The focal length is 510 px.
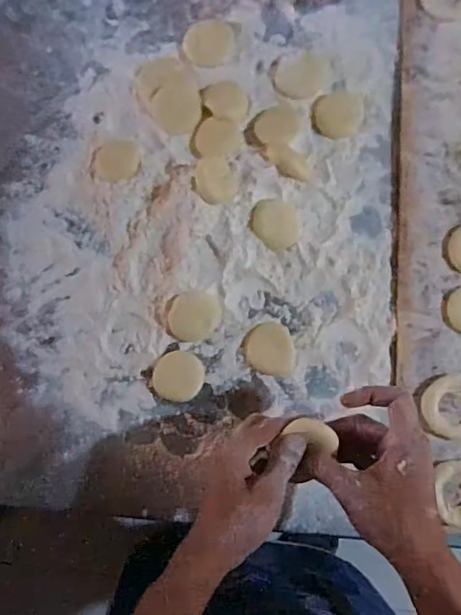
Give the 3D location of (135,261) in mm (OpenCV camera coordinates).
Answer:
(-100, -41, 528)

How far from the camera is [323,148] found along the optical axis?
1.917 feet

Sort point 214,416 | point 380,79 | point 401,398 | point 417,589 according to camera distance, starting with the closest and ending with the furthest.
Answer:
1. point 417,589
2. point 401,398
3. point 214,416
4. point 380,79

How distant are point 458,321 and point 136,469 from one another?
345mm

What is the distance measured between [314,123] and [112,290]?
0.275 meters

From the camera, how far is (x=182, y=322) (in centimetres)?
50.8

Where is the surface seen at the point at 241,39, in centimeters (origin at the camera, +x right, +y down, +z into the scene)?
(0.4, -27.5, 61.1)

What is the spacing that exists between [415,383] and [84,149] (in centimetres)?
41.5

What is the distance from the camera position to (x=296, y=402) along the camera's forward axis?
1.657ft

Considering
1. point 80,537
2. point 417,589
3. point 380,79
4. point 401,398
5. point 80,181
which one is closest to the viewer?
point 417,589

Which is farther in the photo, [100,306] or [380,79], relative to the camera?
[380,79]

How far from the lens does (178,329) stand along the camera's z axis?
507 millimetres

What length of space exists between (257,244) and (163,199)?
105 mm

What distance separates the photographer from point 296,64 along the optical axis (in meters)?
0.609

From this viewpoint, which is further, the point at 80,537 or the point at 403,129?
the point at 403,129

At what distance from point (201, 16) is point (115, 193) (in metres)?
0.219

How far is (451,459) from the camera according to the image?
0.488 meters

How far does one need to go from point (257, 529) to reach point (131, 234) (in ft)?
1.035

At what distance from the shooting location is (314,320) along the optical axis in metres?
0.533

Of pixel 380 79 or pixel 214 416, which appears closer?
pixel 214 416

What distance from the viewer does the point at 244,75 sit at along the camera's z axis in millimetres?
601

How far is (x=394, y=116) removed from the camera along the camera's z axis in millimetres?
604

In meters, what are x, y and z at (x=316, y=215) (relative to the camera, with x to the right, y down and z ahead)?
(0.082, -0.085, 0.560)
